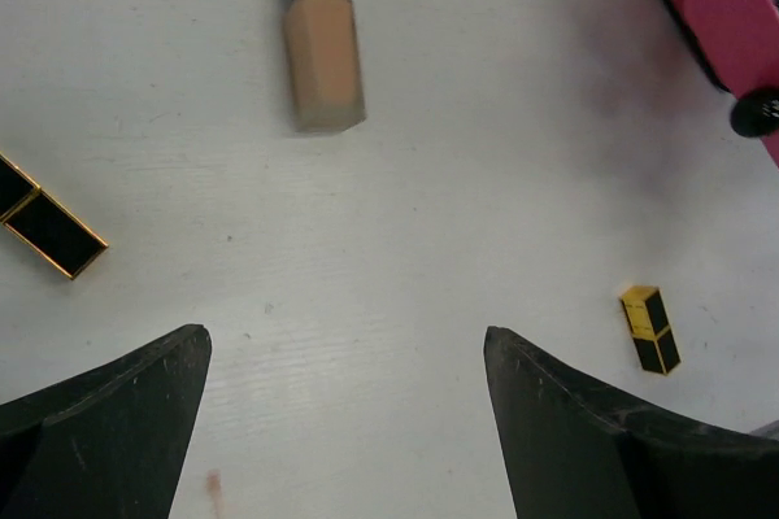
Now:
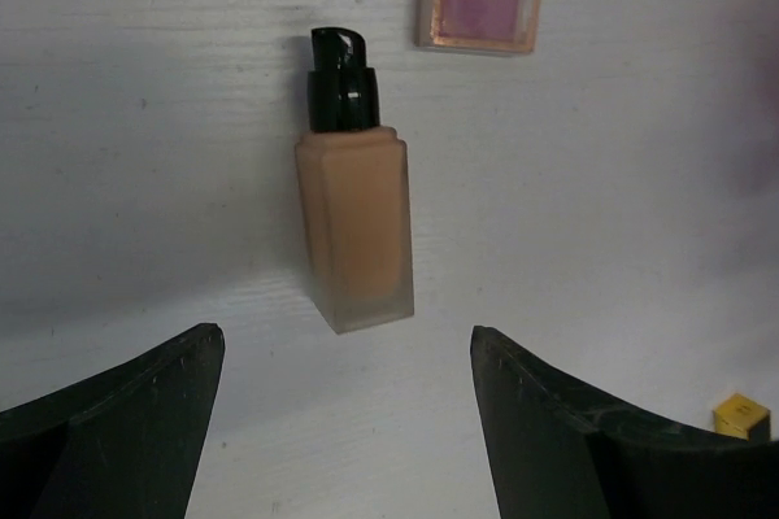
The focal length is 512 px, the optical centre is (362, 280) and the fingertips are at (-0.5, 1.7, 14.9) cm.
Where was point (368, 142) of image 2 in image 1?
out of view
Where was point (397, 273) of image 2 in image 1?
[353, 86]
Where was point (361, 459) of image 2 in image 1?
[337, 277]
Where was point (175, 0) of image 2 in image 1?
out of view
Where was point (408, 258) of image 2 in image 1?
[359, 80]
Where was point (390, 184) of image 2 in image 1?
[345, 28]
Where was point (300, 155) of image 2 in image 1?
[288, 12]
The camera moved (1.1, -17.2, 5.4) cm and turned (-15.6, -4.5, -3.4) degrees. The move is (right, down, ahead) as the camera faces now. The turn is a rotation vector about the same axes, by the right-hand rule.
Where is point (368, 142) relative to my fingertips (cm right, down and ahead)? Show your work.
In image 1: out of view, so can't triangulate
Depth by eye ≈ 16.3 cm
Right of the camera = (x − centre x) × depth / focal length = (368 − 362) × 16.3 / 512 = 0.2 cm
Down from the camera = (y − centre y) × depth / focal length = (142 − 280) × 16.3 / 512 = -4.4 cm
Offset = (right, down, depth) − fingertips = (0.2, -4.4, 16.3) − (-0.5, 1.7, 14.9) = (0.7, -6.1, 1.4) cm
Is that point where the fingertips would close? no
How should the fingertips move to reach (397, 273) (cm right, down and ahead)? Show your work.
In image 1: (353, 86)
Lens distortion: small
Without the rotation = (353, 86) rotated by (15.6, 4.5, 3.4) degrees = (413, -97)
Shift in y = -97 − 273 = -370 px
Pixels from centre = -97 − 280 = -377 px
Depth = (focal length × move down − pixels from centre × move ahead) / shift = (512 × (-17.2) − (-377) × 5.4) / (-370) = (-8806.4 − (-2035.8)) / (-370) = -6770.6 / (-370) = 18.3 cm
Right of the camera = (x − centre x) × depth / focal length = (397 − 362) × 18.3 / 512 = 1.3 cm
Down from the camera = (y − centre y) × depth / focal length = (273 − 280) × 18.3 / 512 = -0.3 cm
Offset = (right, down, depth) − fingertips = (1.3, -0.3, 18.3) − (-0.5, 1.7, 14.9) = (1.8, -2.0, 3.4) cm
Is that point where the fingertips would close? no
